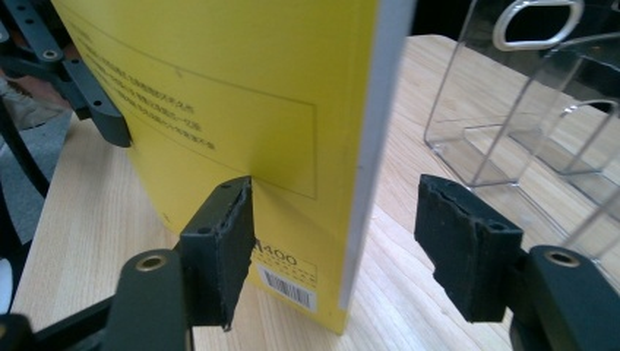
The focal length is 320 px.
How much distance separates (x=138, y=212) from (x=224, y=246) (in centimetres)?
20.3

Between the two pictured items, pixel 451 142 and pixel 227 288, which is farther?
pixel 451 142

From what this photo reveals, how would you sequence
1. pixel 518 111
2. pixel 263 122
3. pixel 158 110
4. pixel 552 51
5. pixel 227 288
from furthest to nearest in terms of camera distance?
pixel 518 111 > pixel 552 51 > pixel 158 110 > pixel 263 122 > pixel 227 288

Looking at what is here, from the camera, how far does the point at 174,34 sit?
91 mm

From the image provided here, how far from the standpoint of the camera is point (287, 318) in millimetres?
183

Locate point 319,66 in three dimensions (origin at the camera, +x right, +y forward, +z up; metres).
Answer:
(0.002, 0.076, 0.026)

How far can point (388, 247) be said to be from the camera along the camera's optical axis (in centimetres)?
22.3

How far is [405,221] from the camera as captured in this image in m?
0.243

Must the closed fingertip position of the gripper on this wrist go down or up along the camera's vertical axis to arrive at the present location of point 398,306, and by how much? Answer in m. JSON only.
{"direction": "down", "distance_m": 0.073}

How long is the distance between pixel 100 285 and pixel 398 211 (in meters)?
0.209

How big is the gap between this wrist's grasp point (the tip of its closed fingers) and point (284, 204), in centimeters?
1.9

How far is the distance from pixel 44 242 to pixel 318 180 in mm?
219

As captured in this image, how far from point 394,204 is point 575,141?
240mm

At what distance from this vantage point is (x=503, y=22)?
0.835 feet

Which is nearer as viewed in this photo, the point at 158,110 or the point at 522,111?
the point at 158,110

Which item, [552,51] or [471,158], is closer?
[552,51]

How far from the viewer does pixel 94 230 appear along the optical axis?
22.3 centimetres

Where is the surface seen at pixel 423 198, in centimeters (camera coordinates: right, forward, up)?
(3.3, 9.1, -0.7)

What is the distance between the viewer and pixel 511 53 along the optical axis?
275 millimetres

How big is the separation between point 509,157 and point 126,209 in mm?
300

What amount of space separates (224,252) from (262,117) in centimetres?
4.3

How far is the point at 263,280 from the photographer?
18.1 cm

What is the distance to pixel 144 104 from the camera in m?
0.124

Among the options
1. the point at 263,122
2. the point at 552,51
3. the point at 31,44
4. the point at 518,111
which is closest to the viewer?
the point at 263,122

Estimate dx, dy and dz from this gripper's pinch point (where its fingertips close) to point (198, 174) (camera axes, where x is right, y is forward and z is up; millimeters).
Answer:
(-57, 27, 7)

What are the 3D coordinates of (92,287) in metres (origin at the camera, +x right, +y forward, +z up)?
(-0.131, 0.191, -0.068)

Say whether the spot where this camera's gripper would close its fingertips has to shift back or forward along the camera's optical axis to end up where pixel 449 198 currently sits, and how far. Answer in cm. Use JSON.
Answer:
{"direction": "back", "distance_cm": 3.1}
